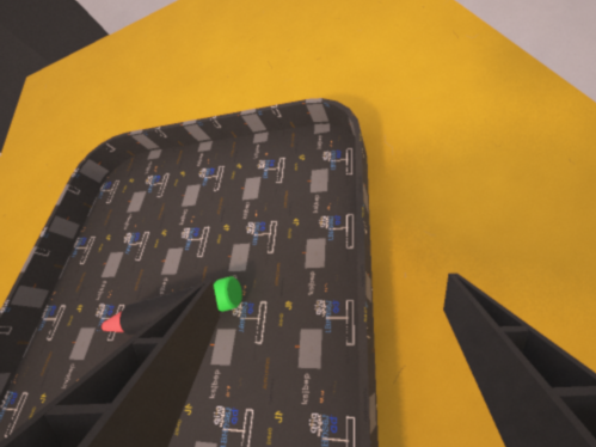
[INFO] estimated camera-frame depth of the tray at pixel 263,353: 6.3 in
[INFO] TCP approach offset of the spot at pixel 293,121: 6.2 in
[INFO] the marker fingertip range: 5.1 in
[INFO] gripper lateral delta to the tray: left by 1.5 in
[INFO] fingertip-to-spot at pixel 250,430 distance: 4.1 in
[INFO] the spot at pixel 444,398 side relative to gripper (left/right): right
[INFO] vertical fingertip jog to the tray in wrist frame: down by 2.8 in
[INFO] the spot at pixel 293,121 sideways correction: left by 1.1 in
